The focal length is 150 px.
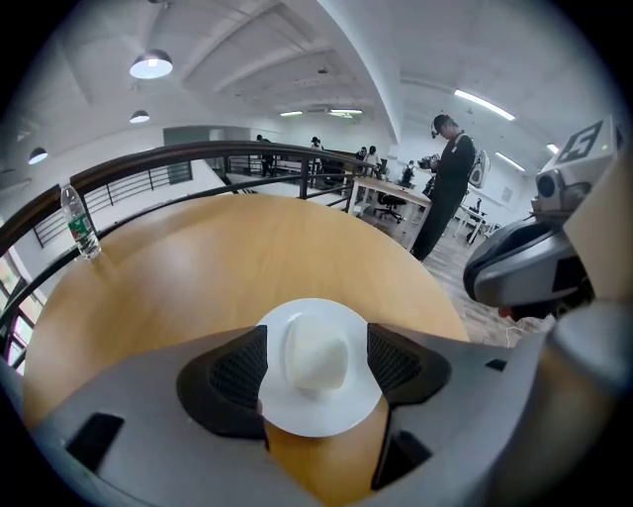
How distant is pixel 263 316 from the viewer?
17.3 cm

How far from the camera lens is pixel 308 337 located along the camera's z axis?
0.154m

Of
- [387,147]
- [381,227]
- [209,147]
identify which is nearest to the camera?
[209,147]

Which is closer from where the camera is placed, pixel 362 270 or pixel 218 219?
pixel 362 270

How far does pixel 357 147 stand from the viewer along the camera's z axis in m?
4.933

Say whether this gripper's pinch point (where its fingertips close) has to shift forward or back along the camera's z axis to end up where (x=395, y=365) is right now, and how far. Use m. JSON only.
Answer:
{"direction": "back", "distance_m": 0.054}

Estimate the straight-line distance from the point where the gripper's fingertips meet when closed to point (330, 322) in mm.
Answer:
71

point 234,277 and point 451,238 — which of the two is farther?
point 451,238

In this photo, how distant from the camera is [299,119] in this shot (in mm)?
4855

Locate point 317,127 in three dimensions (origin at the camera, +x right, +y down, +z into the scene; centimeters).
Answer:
(3.0, -498.3, 487.2)

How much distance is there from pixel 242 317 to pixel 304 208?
0.418m

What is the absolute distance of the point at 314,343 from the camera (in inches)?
5.88

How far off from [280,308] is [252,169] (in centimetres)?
652.8

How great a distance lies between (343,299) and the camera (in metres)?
0.213

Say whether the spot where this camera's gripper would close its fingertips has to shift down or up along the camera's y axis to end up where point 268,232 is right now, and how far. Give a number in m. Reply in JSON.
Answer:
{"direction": "up", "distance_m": 0.103}

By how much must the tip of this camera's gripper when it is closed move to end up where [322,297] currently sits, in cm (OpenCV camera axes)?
(0.0, 1.1, 10.1)

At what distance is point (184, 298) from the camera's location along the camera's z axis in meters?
0.167

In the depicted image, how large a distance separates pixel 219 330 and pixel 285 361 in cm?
8.8

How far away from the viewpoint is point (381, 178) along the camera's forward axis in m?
2.779

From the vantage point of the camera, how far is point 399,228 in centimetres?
270.8

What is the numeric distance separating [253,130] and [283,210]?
770.4 centimetres

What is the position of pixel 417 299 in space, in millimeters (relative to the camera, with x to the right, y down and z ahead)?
(178, 82, 228)

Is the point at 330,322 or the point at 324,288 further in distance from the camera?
the point at 324,288

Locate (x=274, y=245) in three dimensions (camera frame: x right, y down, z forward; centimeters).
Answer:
(-8.9, -1.7, 30.3)

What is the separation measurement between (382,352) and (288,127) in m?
7.434

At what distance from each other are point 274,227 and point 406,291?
327 mm

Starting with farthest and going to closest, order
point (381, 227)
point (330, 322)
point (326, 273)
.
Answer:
point (381, 227) > point (326, 273) > point (330, 322)
